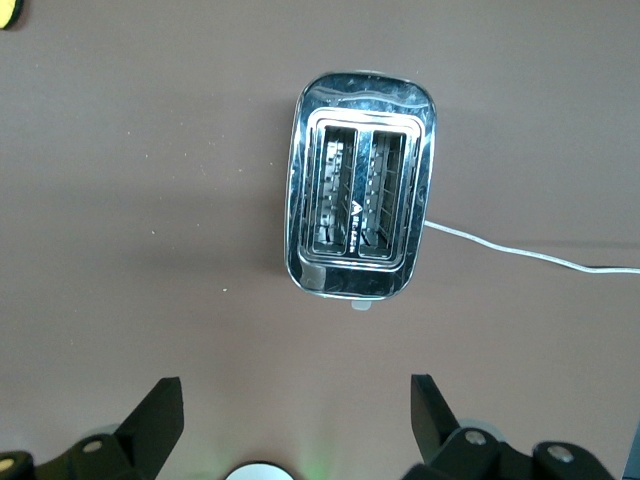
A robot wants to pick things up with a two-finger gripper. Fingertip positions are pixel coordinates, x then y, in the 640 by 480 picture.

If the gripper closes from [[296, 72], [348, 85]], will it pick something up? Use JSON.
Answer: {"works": false, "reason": "finger_hits_object"}

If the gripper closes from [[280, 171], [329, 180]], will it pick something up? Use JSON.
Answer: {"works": true}

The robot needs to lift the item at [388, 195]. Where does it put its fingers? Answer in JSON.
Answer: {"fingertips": [[271, 168], [338, 183]]}

